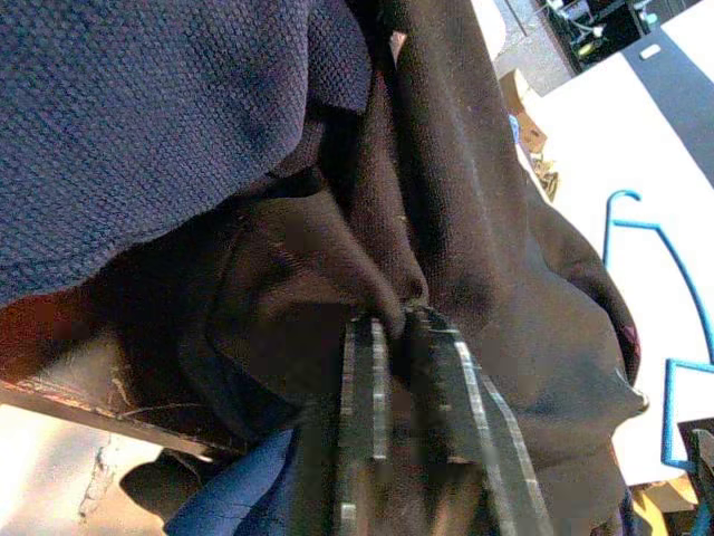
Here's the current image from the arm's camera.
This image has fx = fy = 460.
### Is the camera more than 9.9 cm away from point column 268, row 18?
a: No b: Yes
a

### How much distance separates the camera from point column 199, row 401?
a: 88.8 cm b: 19.1 cm c: 41.1 cm d: 8.8 cm
b

### camera to point column 29, row 97 distance pls
a: 4.3 cm b: 6.3 cm c: 2.9 cm
b

### What distance separates point column 194, row 363 from the camera?
a: 25.2 cm b: 41.3 cm c: 15.4 cm
c

